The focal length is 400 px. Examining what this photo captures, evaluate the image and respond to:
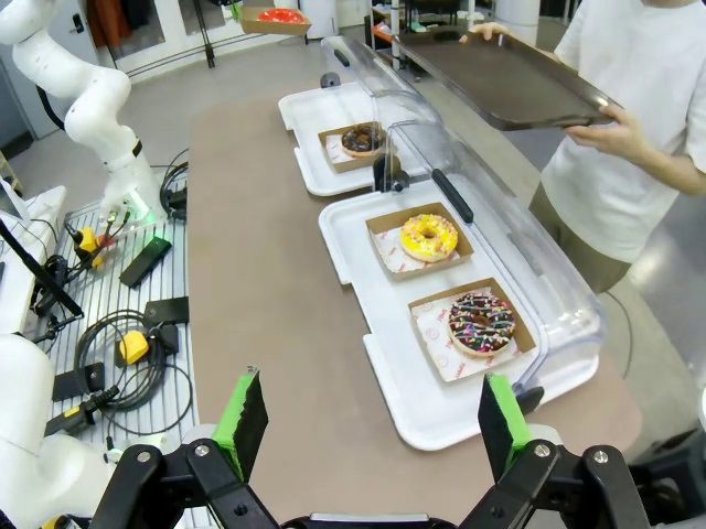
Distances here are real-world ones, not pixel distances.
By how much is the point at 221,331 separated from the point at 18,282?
743mm

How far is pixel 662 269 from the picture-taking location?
5.451ft

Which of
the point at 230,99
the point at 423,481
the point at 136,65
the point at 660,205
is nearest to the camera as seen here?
the point at 423,481

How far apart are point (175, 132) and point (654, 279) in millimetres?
3198

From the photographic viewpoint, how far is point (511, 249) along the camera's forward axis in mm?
417

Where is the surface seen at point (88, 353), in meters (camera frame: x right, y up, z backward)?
(-0.588, -0.176, -0.740)

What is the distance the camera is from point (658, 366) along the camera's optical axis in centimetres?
136.7

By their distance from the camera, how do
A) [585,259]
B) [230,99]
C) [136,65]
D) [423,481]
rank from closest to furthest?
[423,481] → [585,259] → [230,99] → [136,65]

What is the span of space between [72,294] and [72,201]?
205.3 centimetres

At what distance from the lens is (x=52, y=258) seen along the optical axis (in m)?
0.88

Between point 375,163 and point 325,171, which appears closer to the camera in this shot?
point 375,163

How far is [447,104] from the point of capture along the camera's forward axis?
2707 millimetres

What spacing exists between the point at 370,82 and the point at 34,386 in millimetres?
751

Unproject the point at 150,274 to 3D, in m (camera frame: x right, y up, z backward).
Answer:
(-0.490, -0.002, -0.881)

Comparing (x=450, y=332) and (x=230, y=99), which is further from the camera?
(x=230, y=99)

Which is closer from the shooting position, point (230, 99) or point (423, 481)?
point (423, 481)

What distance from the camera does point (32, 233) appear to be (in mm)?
916

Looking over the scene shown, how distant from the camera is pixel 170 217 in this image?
3.262 feet

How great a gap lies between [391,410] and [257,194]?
0.52 m

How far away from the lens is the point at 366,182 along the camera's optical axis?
75.0 centimetres

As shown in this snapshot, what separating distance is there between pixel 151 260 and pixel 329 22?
3549 millimetres

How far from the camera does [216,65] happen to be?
3433 mm

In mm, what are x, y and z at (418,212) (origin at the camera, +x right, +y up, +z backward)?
(113, 108, -687)
